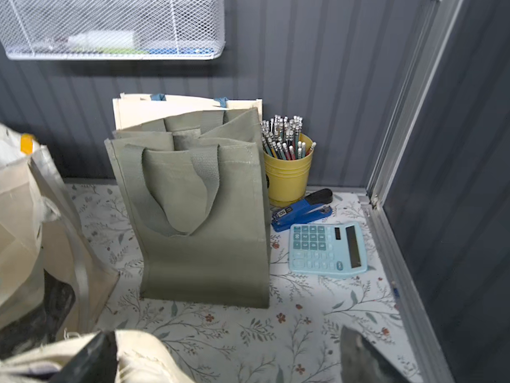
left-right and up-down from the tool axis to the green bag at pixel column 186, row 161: left: 6.6 centimetres, then down: 6.0 centimetres
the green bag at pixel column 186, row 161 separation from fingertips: 31.5 centimetres
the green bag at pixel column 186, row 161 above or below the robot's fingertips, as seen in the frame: above
